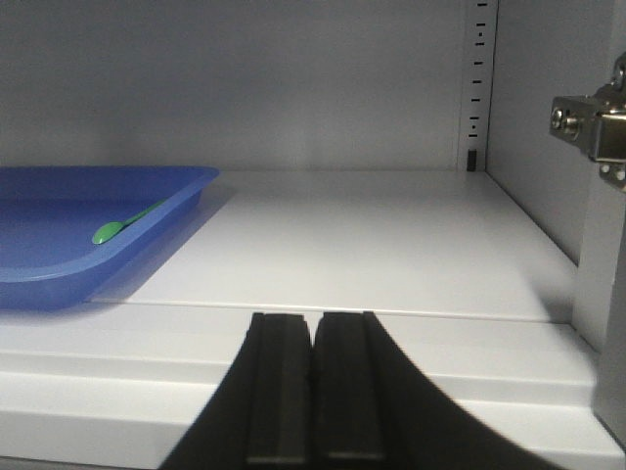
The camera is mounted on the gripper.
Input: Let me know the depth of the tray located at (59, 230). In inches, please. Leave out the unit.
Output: 15.3
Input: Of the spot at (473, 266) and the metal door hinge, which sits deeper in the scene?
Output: spot at (473, 266)
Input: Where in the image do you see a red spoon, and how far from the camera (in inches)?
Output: Not in frame.
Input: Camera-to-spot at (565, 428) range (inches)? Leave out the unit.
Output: 7.1
